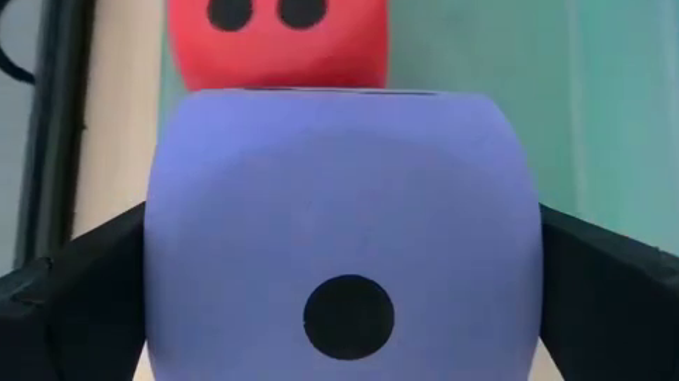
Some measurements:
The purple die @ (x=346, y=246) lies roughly 35 millimetres from the fingertips.
